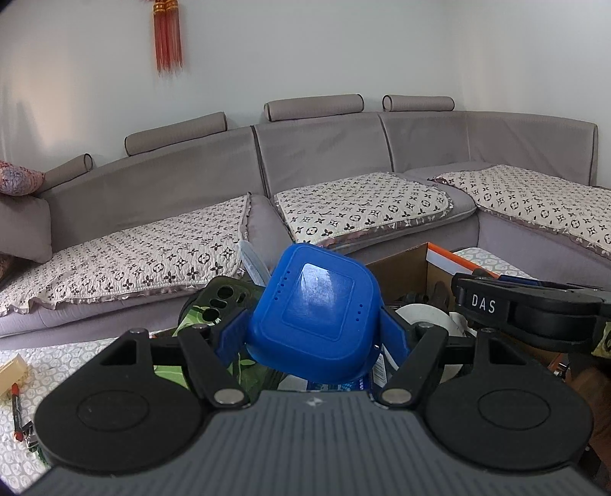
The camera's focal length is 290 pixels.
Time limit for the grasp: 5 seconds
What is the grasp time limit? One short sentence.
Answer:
The time limit for the grasp is 5 seconds.
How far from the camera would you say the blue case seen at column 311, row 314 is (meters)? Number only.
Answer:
0.12
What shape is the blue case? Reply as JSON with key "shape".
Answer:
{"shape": "rounded rectangle"}
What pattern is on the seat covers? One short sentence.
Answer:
They have a repeating dark motif on a pale background.
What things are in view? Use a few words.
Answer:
Sofa, seat covers, blue case, black gripper, open box, red tassel
